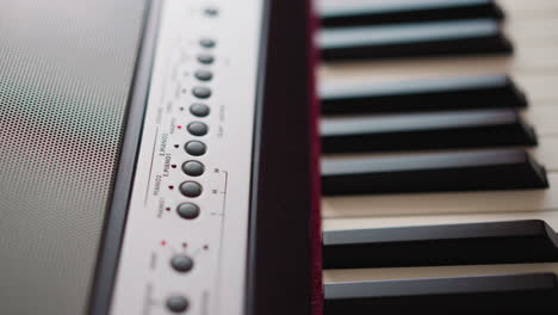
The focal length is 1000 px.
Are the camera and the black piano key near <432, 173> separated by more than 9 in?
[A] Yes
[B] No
A
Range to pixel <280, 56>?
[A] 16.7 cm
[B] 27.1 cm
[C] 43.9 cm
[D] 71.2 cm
C
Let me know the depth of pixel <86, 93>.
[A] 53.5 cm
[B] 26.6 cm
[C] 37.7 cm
C
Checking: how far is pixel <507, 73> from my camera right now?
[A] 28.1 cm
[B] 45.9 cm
B
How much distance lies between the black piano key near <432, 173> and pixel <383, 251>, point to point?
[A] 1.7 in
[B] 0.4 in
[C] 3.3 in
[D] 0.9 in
A
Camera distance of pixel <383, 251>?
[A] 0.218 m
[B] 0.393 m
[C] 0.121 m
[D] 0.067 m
B
